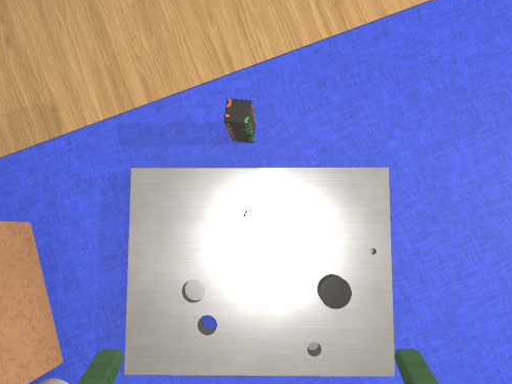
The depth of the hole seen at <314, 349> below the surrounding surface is 1.4 cm.
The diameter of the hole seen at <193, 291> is 1.8 cm.
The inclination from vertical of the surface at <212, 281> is 90 deg.
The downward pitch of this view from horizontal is 82 deg.
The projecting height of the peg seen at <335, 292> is 1.5 cm.
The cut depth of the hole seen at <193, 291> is 0.9 cm.
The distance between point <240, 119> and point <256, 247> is 9.6 cm.
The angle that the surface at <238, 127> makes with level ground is 89 deg.
